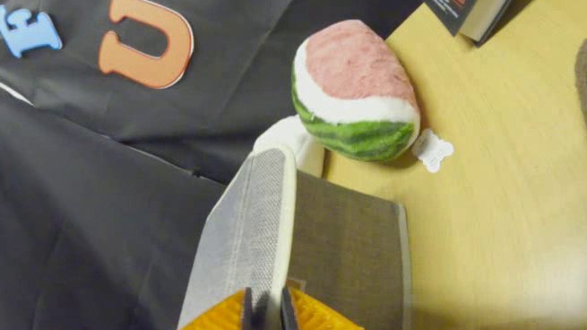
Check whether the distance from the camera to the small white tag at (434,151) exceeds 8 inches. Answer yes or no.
yes
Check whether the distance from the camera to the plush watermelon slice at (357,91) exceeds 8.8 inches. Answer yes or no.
yes
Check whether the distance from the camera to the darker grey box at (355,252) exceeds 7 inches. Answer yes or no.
yes
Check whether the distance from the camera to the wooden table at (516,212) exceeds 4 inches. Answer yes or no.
yes
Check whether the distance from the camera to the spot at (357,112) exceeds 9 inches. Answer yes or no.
yes
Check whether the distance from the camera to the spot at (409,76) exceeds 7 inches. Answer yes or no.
yes
